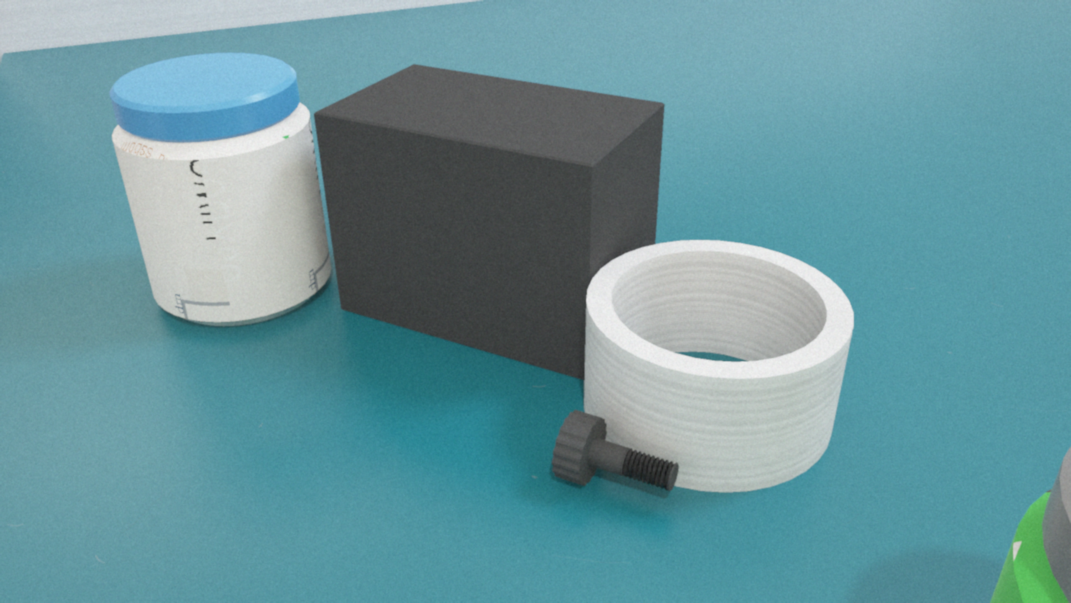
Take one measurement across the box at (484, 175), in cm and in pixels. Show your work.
Physical span ~ 11.6 cm
Edges: (459, 342), (500, 77)
Apparent span = sqrt((500 - 459)**2 + (342 - 77)**2) = 268 px
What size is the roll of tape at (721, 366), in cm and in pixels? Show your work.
Physical span ~ 8.8 cm
Edges: (585, 355), (843, 376)
Apparent span = sqrt((843 - 585)**2 + (376 - 355)**2) = 259 px
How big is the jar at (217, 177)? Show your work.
Physical span ~ 11.9 cm
Edges: (200, 55), (239, 324)
Apparent span = sqrt((239 - 200)**2 + (324 - 55)**2) = 272 px
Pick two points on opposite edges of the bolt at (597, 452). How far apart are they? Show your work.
Physical span ~ 4.1 cm
Edges: (555, 440), (676, 476)
Apparent span = sqrt((676 - 555)**2 + (476 - 440)**2) = 126 px
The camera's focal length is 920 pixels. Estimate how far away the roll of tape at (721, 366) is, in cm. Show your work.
Depth = focal length * physical span / apparent span = 920 * 8.8 / 259 = 31.3 cm
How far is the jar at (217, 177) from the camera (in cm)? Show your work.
Depth = focal length * physical span / apparent span = 920 * 11.9 / 272 = 40.2 cm
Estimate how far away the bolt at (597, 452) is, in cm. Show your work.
Depth = focal length * physical span / apparent span = 920 * 4.1 / 126 = 29.9 cm
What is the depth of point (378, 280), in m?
0.40
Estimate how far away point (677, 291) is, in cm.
37.0
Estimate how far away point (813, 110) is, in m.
0.64
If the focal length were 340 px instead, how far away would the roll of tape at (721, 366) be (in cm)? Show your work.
Depth = focal length * physical span / apparent span = 340 * 8.8 / 259 = 11.6 cm
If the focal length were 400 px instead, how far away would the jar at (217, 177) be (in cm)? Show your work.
Depth = focal length * physical span / apparent span = 400 * 11.9 / 272 = 17.5 cm
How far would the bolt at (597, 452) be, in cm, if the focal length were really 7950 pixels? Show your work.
Depth = focal length * physical span / apparent span = 7950 * 4.1 / 126 = 258.7 cm
